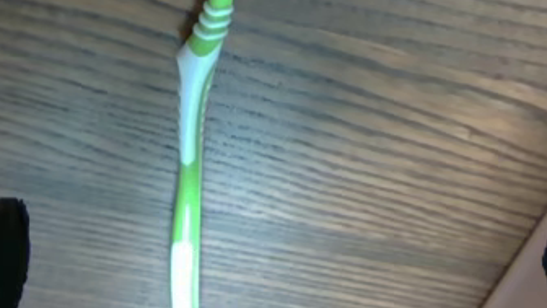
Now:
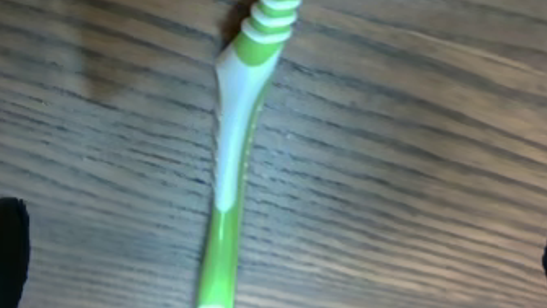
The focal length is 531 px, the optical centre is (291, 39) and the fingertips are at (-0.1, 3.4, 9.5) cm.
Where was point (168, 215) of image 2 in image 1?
[147, 175]
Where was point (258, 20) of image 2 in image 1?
[203, 24]
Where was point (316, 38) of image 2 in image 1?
[248, 36]
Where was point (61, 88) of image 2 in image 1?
[64, 79]
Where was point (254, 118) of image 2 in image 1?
[205, 95]
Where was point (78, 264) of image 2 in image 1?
[80, 217]
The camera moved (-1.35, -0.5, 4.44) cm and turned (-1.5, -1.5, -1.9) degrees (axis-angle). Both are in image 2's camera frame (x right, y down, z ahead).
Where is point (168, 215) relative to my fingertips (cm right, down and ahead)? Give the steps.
In image 1: (147, 175)
Lens distortion: small
With the camera's turn undone = (147, 175) rotated by (1.5, 1.5, 1.9) degrees = (159, 155)
Disparity in y = 155 − 215 = -60 px
Pixels from centre = 155 − 39 = 116 px
Depth = (focal length × move down − pixels from centre × move ahead) ÷ disparity = (531 × (-0.5) − 116 × 4.44) ÷ (-60) = (-265.5 − 515.04) ÷ (-60) = -780.54 ÷ (-60) = 13.0 cm
Right of the camera = (x − centre x) × depth ÷ focal length = (168 − 291) × 13.0 ÷ 531 = -3.0 cm
Down from the camera = (y − centre y) × depth ÷ focal length = (215 − 39) × 13.0 ÷ 531 = 4.3 cm
Offset = (right, down, depth) − fingertips = (-3.0, 4.3, 13.0) − (-0.1, 3.4, 9.5) = (-2.9, 0.9, 3.5) cm
Between the fingers? no
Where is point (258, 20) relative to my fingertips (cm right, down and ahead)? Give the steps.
In image 1: (203, 24)
Lens distortion: small
With the camera's turn undone = (203, 24) rotated by (1.5, 1.5, 1.9) degrees = (218, 7)
Disparity in x = 218 − 258 = -40 px
Pixels from centre = 218 − 291 = -73 px
Depth = (focal length × move right − pixels from centre × move ahead) ÷ disparity = (531 × (-1.35) − (-73) × 4.44) ÷ (-40) = (-716.85 − (-324.12)) ÷ (-40) = -392.73 ÷ (-40) = 9.8 cm
Right of the camera = (x − centre x) × depth ÷ focal length = (258 − 291) × 9.8 ÷ 531 = -0.6 cm
Down from the camera = (y − centre y) × depth ÷ focal length = (20 − 39) × 9.8 ÷ 531 = -0.4 cm
Offset = (right, down, depth) − fingertips = (-0.6, -0.4, 9.8) − (-0.1, 3.4, 9.5) = (-0.5, -3.8, 0.3) cm
Between the fingers? no
